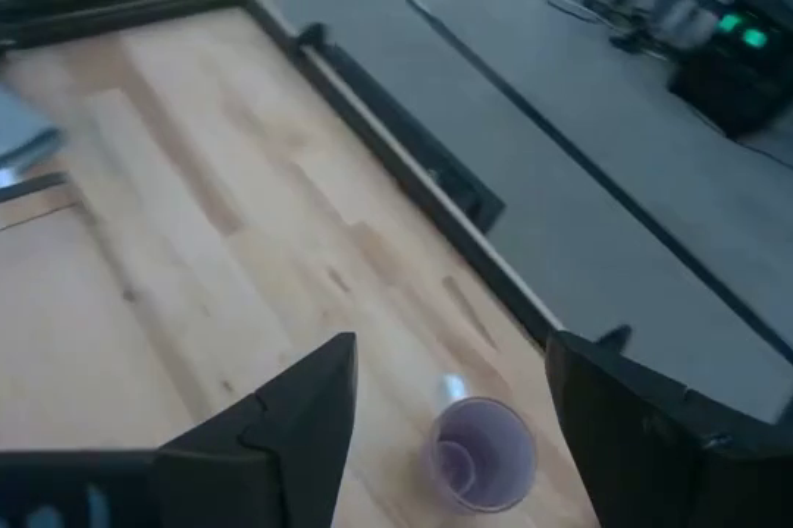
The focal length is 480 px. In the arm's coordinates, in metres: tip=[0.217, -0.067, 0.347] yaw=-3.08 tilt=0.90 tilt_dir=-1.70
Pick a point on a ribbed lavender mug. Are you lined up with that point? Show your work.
Ribbed lavender mug: pixel (479, 452)
Spot straight below the gripper: (321, 489)
Offset right in the picture: about 0.119 m
Offset up in the picture: about 0.024 m
Picture right, in the arm's axes = (cos(yaw), sin(yaw)) = (cos(-3.08), sin(-3.08)) = (-0.998, -0.062)
Picture up, in the arm's axes = (-sin(yaw), cos(yaw)) = (0.062, -0.998)
Move = offset right * picture right + offset up * picture up = 0.119 * (-0.998, -0.062) + 0.024 * (0.062, -0.998) = (-0.117, -0.031) m
Goal = tip + move = (0.217, -0.067) + (-0.117, -0.031) = (0.100, -0.098) m
Distance to move = sqrt((-0.117)^2 + (-0.031)^2) = 0.121 m
Lined up (within 0.02 m)? 0.121 >= 0.02, so no
